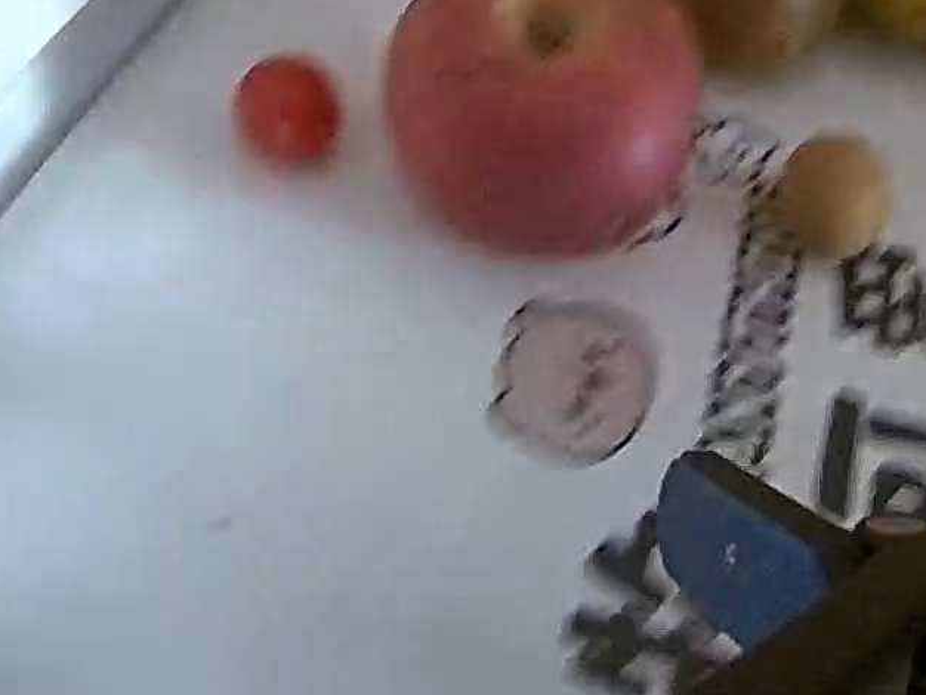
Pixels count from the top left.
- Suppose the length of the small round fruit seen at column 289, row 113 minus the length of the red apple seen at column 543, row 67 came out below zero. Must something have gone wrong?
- No.
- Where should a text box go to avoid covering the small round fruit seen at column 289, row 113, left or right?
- Right.
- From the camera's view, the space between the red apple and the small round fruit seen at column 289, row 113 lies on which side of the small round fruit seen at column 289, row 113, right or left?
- Right.
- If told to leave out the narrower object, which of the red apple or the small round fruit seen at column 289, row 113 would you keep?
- The red apple.
